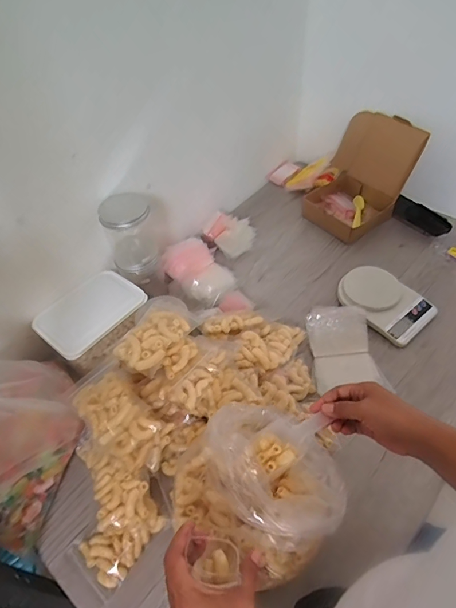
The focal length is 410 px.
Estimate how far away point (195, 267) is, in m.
0.878
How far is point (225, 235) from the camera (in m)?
0.935
